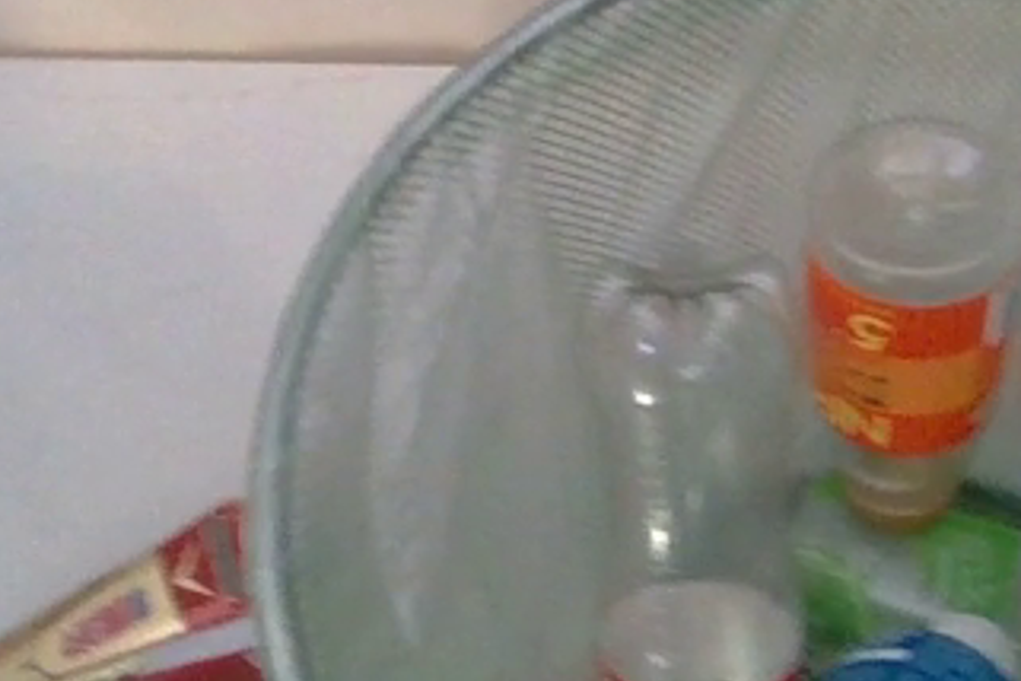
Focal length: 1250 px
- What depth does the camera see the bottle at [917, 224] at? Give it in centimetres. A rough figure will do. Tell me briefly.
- The bottle at [917, 224] has a depth from the camera of 31 cm.
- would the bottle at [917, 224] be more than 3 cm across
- yes
